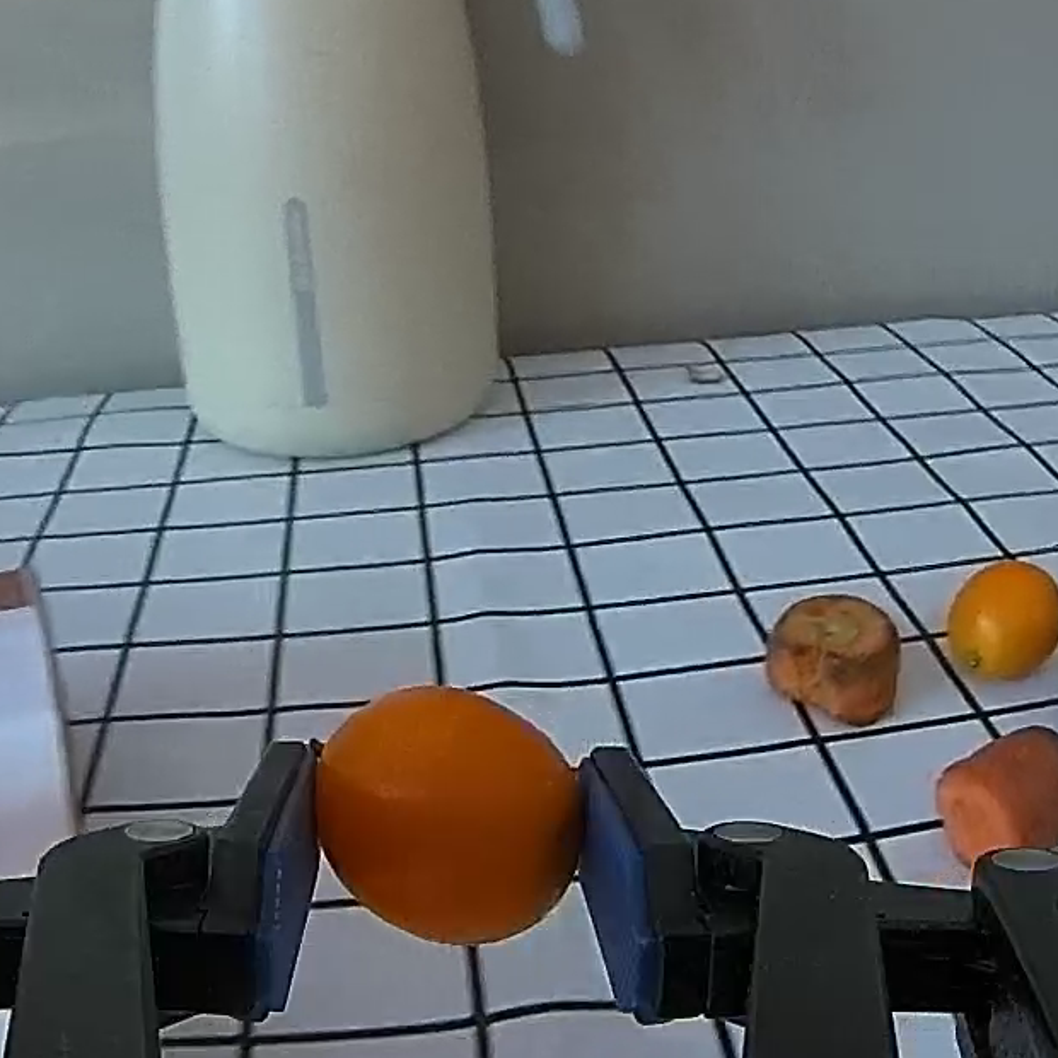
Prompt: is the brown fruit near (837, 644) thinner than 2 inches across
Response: yep

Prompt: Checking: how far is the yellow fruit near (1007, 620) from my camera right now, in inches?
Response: It's roughly 12.8 inches from the lens.

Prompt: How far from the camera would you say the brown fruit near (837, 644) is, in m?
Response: Roughly 0.322 metres from the viewpoint.

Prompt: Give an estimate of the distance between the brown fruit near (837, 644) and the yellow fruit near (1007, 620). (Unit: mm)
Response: ~51 millimetres

